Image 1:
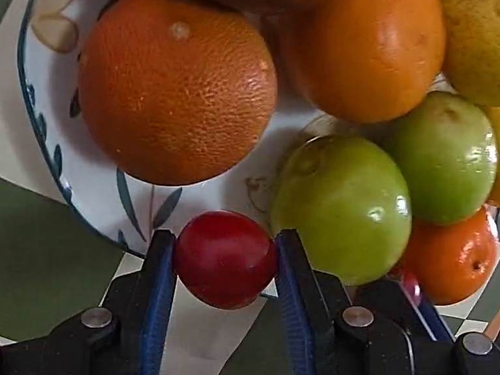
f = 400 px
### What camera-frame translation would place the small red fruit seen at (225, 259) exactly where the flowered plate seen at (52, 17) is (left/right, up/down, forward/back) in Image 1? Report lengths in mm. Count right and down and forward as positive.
-49, -68, -7

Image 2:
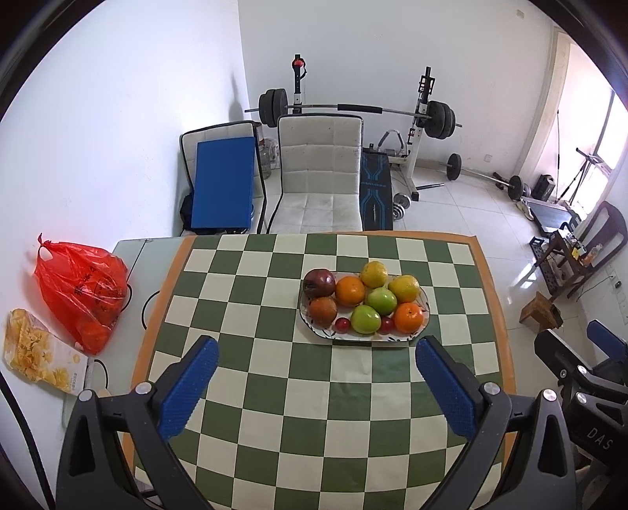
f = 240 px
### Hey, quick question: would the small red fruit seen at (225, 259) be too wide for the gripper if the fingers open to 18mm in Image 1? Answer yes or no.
yes

